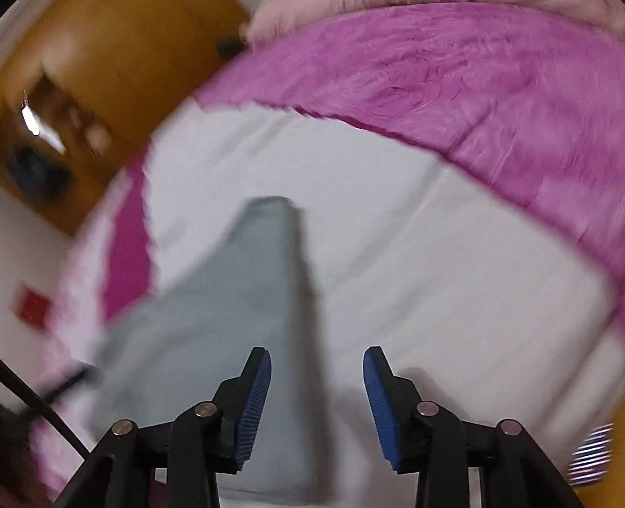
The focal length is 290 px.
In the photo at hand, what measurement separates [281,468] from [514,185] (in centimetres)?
20.1

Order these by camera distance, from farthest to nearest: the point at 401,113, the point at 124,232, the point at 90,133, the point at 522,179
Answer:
the point at 90,133
the point at 124,232
the point at 401,113
the point at 522,179

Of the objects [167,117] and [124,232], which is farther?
[167,117]

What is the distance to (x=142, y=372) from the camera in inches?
8.78

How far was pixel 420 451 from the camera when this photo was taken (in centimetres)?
5.9

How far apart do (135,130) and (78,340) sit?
245.6 cm

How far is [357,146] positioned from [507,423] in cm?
21.8

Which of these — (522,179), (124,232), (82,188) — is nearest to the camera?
(522,179)

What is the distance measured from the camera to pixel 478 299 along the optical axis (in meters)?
0.116

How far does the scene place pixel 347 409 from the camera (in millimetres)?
120

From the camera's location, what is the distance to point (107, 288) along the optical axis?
1.419 feet

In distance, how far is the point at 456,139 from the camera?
0.558ft

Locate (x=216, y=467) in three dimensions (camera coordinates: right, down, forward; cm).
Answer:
(-2.6, 5.6, 5.8)

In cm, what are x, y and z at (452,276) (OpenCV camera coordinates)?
(6.8, 1.0, 12.8)

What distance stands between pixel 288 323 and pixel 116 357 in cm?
24.8

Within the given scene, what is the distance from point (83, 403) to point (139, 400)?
0.699ft

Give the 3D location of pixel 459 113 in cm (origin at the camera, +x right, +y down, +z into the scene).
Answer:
(11.2, -11.2, 18.3)

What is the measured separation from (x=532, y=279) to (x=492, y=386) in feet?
0.174

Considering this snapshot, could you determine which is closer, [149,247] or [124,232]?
[149,247]

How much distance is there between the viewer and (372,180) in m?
0.193

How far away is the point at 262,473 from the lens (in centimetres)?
11.9

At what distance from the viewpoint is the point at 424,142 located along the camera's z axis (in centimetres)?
18.5

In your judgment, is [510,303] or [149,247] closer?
[510,303]
